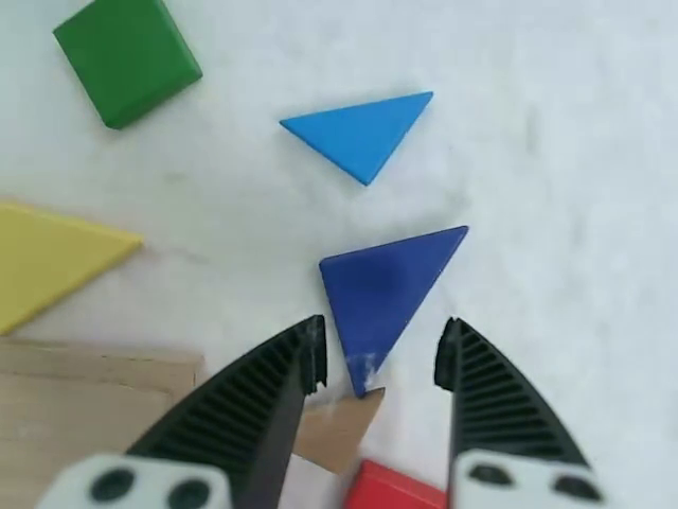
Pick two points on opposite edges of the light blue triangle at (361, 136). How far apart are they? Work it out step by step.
Physical span ≈ 2.6 cm
Opposite edges: (356, 105), (370, 182)
Apparent span = √((370 − 356)² + (182 − 105)²) = 78 px
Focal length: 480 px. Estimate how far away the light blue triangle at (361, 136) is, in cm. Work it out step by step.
Depth = focal length × physical span / apparent span = 480 × 2.6 / 78 = 16.0 cm
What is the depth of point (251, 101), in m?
0.170
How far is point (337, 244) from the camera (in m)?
0.175
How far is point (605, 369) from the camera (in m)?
0.165
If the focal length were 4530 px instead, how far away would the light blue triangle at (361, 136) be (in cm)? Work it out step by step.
Depth = focal length × physical span / apparent span = 4530 × 2.6 / 78 = 151.0 cm
